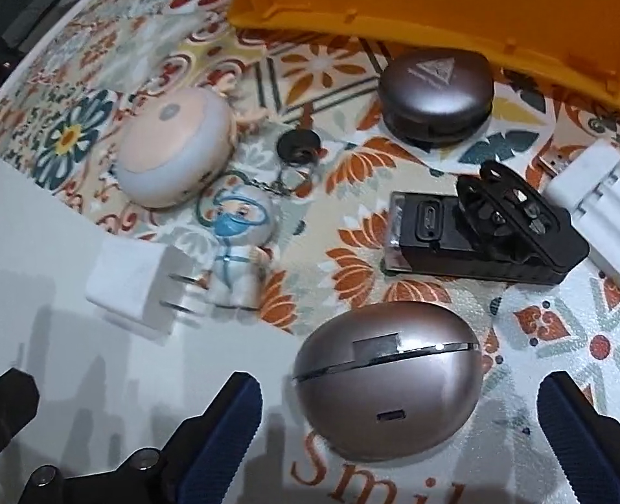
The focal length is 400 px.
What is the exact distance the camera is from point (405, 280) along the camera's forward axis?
0.155 m

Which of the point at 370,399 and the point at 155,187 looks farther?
the point at 155,187

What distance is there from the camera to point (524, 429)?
11.9 cm

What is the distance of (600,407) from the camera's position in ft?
0.369

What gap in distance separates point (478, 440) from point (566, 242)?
7.8 centimetres

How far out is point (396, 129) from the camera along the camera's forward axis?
0.177 metres

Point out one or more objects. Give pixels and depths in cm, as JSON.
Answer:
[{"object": "silver egg-shaped case", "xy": [389, 379], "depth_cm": 11.3}]

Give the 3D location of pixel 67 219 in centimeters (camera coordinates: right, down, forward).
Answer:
(-16.6, -2.3, 23.3)

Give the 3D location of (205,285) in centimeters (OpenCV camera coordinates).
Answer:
(-4.8, 1.5, 18.0)

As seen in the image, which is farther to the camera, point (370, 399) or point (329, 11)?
point (329, 11)

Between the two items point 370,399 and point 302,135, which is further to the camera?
point 302,135

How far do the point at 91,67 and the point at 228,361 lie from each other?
1.093ft

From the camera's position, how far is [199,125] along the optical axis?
183 millimetres

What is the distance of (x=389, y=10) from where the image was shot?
0.644 ft

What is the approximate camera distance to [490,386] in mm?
130

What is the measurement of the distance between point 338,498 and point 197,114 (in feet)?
0.589

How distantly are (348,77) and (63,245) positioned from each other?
0.203 m

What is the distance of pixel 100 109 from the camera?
27.4 cm
